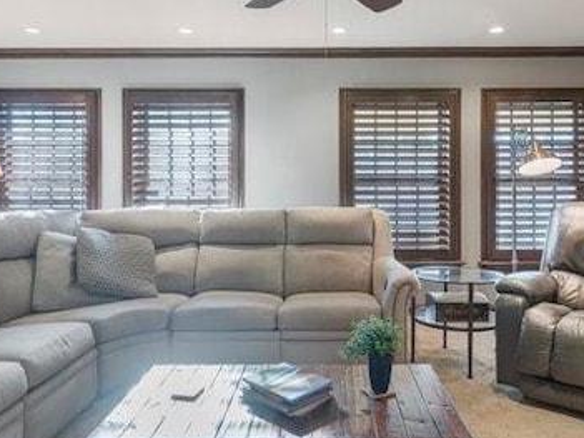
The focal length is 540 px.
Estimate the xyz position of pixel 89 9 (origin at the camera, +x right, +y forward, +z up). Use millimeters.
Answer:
(-1492, 3986, 1554)

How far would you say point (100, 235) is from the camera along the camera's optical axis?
3639 millimetres

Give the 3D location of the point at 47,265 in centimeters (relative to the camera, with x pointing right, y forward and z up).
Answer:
(-152, 347, -28)

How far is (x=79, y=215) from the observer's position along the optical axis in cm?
402

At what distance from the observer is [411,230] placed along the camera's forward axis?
17.1 ft

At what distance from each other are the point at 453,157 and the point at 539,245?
120cm

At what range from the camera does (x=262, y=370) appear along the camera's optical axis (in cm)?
235

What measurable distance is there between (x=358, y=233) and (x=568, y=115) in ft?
8.79

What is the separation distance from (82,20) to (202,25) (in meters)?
0.93

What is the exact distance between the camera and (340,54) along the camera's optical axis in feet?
16.7

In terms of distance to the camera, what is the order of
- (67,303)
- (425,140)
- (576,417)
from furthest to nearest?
(425,140)
(67,303)
(576,417)

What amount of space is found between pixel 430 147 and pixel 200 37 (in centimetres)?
238

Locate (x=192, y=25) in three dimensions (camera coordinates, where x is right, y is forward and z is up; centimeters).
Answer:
(-81, 438, 159)

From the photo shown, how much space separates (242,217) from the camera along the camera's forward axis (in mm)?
4041

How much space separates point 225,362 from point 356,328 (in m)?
1.40

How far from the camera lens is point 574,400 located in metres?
2.87

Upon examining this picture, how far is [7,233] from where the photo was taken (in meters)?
3.45

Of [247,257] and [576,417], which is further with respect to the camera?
[247,257]

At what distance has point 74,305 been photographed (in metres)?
3.45

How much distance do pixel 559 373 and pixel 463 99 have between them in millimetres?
2979

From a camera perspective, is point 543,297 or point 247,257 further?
point 247,257

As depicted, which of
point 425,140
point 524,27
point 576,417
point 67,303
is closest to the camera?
point 576,417

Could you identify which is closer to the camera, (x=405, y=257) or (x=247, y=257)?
(x=247, y=257)
